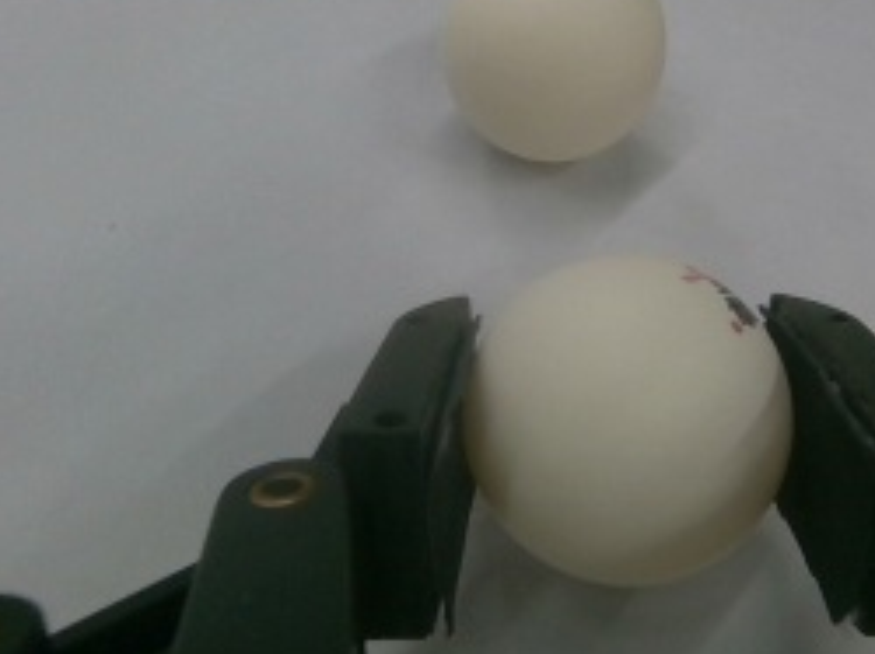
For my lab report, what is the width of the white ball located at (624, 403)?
3.2 cm, roughly.
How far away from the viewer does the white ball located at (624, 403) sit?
Around 6.6 cm.
